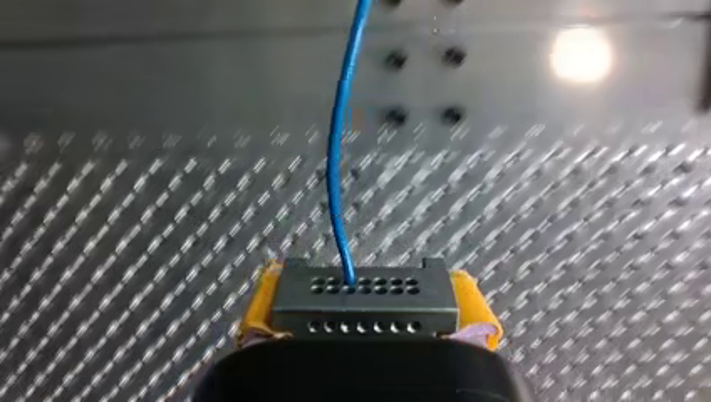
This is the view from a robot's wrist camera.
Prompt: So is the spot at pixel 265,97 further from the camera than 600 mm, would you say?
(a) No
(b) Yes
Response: a

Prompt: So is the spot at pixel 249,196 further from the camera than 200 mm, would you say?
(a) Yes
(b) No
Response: a

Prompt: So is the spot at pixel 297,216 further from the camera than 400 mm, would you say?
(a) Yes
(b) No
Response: b

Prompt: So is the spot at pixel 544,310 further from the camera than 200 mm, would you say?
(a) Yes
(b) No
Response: a

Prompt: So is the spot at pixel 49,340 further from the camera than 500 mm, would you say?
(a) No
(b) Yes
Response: a

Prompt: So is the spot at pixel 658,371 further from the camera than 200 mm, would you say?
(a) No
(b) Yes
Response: b

